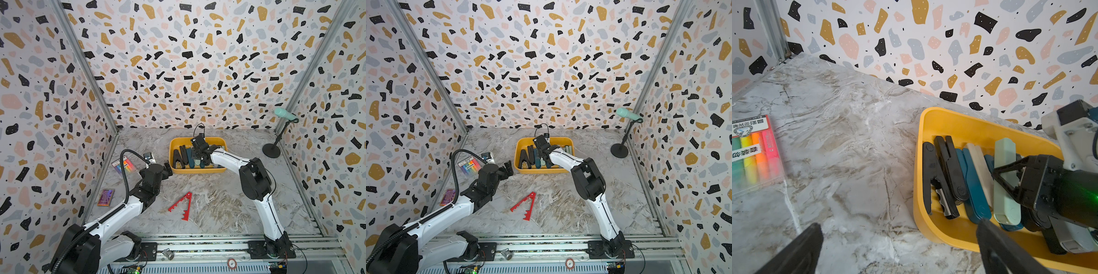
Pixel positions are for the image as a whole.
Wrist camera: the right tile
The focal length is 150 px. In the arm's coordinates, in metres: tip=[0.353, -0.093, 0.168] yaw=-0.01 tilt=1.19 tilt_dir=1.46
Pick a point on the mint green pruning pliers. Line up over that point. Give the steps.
Mint green pruning pliers: at (1006, 199)
Going straight down, the gripper lands at: (869, 259)
Error right in the image ≈ 0.204 m
Error up in the image ≈ 0.071 m
Image right, in the arm's axes = (cos(yaw), sin(yaw)) = (cos(-0.01), sin(-0.01)) = (1.000, -0.010)
Image up, in the arm's axes = (-sin(yaw), cos(yaw)) = (0.010, 1.000)
Move = error right × image right + error up × image up = 0.204 × (1.000, -0.010) + 0.071 × (0.010, 1.000) = (0.205, 0.069) m
Goal = tip + move = (0.353, -0.093) + (0.205, 0.069) = (0.558, -0.024) m
Distance to move = √(0.205² + 0.069²) = 0.216 m
Lined up before the move (within 0.02 m)? 0.216 ≥ 0.02, so no
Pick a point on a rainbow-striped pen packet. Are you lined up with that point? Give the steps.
Rainbow-striped pen packet: at (739, 158)
Going straight down, the gripper lands at: (869, 259)
Error right in the image ≈ -0.209 m
Error up in the image ≈ 0.111 m
Image right, in the arm's axes = (cos(yaw), sin(yaw)) = (cos(-0.01), sin(-0.01)) = (1.000, -0.010)
Image up, in the arm's axes = (-sin(yaw), cos(yaw)) = (0.010, 1.000)
Move = error right × image right + error up × image up = -0.209 × (1.000, -0.010) + 0.111 × (0.010, 1.000) = (-0.208, 0.113) m
Goal = tip + move = (0.353, -0.093) + (-0.208, 0.113) = (0.145, 0.020) m
Distance to move = √((-0.208)² + 0.113²) = 0.237 m
Lined up (within 0.02 m)? 0.237 ≥ 0.02, so no
